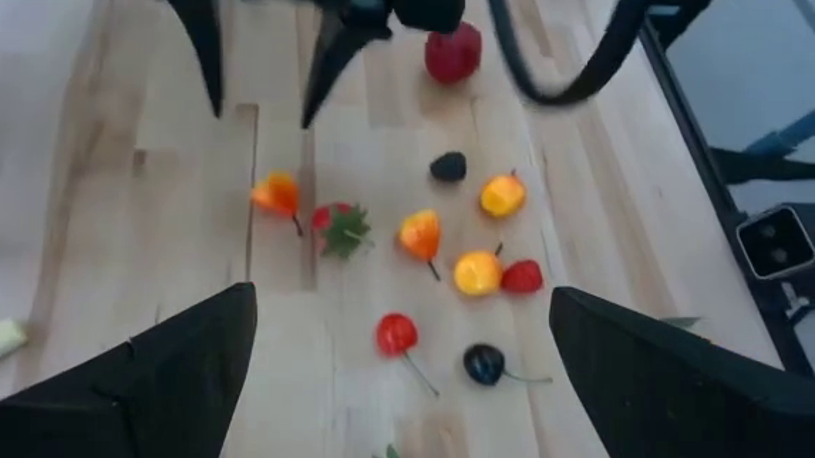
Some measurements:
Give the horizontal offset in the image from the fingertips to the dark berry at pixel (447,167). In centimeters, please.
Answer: 5.0 centimeters right or so.
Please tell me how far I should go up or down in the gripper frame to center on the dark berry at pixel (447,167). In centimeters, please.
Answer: It's 2.1 centimeters down.
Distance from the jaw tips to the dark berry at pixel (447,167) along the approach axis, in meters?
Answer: That'd be 0.235 meters.
